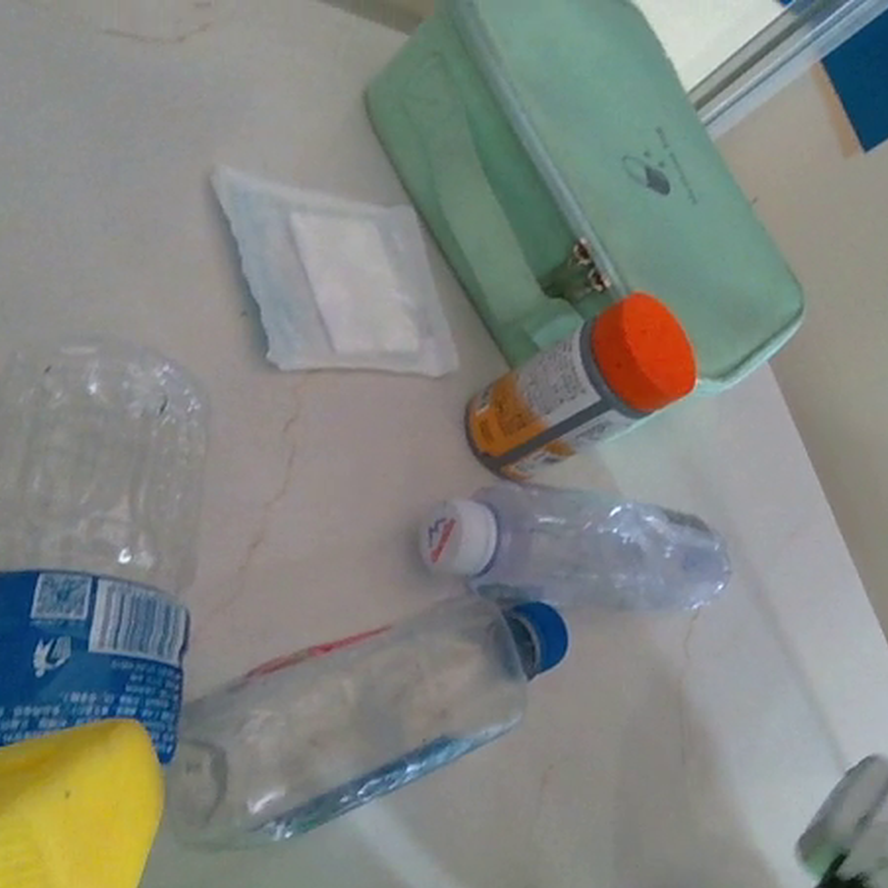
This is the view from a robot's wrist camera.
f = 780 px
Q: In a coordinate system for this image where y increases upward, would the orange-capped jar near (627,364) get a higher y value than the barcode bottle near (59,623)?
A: Yes.
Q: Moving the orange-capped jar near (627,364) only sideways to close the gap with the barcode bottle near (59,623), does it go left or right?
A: Left.
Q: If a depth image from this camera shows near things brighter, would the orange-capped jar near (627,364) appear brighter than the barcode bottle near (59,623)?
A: No.
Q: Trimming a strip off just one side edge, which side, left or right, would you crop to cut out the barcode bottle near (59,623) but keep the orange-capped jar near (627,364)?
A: Left.
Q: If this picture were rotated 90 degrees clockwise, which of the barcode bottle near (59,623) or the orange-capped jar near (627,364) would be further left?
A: The barcode bottle.
